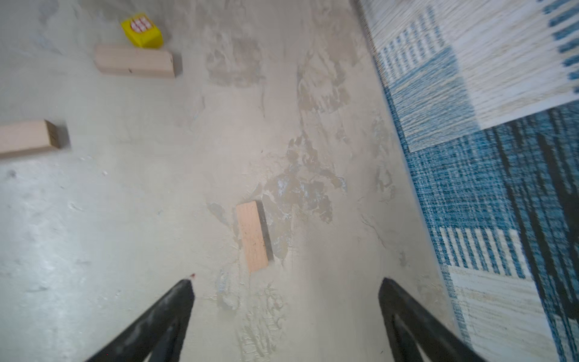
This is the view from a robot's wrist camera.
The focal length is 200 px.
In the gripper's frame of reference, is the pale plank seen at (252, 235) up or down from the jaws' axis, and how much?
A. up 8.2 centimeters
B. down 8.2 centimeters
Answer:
B
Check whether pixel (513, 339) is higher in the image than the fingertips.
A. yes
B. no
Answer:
B
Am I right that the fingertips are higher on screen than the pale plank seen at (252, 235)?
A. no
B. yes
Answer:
A
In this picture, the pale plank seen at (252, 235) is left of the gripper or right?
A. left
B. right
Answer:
A
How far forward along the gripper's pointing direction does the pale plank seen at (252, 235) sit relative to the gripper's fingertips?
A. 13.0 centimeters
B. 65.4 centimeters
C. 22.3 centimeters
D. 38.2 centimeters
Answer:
A
